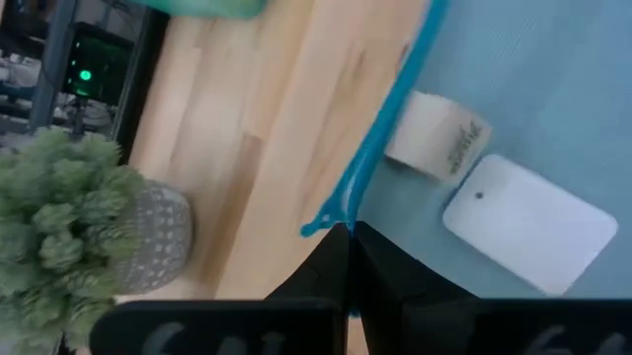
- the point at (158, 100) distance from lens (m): 0.348
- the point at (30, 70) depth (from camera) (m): 2.170
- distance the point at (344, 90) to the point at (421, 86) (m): 0.048
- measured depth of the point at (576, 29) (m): 0.124
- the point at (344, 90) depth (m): 0.192
